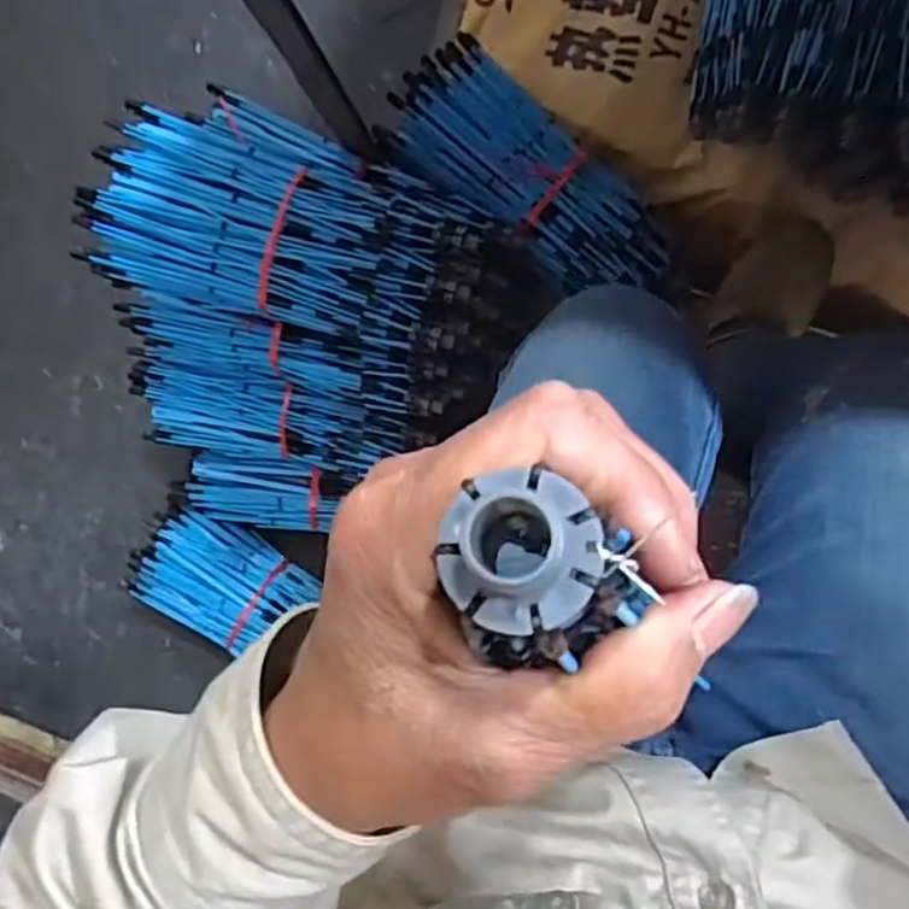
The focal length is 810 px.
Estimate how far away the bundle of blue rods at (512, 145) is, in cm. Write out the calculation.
Edges: (417, 70), (651, 288)
Physical span ≈ 30.1 cm
Span in the image = √((651 - 417)² + (288 - 70)²) = 320 px
Distance from the camera = focal length · physical span / span in the image = 810 · 30.1 / 320 = 76.2 cm
